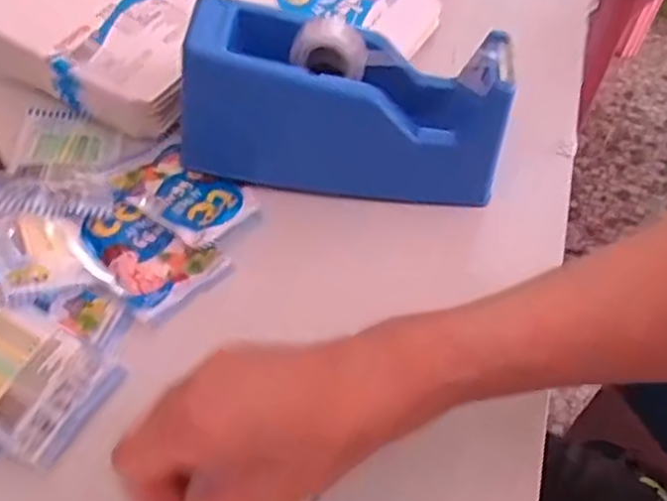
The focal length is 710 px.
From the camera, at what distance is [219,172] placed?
465 mm

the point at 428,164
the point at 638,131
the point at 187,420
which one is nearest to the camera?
the point at 187,420

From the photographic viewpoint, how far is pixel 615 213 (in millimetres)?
1364

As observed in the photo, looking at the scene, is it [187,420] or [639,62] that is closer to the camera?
[187,420]

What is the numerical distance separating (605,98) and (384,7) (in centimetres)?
116.1

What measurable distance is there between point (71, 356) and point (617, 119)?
141.6 cm

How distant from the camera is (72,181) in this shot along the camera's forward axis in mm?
453

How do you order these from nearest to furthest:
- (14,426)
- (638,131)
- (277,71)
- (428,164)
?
(14,426)
(277,71)
(428,164)
(638,131)

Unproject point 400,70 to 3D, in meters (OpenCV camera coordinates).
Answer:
(0.043, -0.113, 0.450)

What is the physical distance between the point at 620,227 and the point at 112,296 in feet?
3.779

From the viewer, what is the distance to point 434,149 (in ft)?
1.459

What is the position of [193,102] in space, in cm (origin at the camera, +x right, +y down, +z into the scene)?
(-8.3, -8.8, 43.1)

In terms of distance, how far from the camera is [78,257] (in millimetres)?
428

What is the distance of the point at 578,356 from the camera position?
1.042 feet

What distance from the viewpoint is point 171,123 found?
0.470m

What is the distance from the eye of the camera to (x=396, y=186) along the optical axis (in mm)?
466

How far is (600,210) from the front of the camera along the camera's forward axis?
136.3cm

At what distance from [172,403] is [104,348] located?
0.364 feet

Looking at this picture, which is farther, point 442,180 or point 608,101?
point 608,101

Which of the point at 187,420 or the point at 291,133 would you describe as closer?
the point at 187,420

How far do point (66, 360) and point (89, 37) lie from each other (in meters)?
0.229

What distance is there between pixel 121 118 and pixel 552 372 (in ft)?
1.064

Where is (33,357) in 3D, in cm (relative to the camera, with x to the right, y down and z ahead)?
(-15.6, 5.6, 37.5)
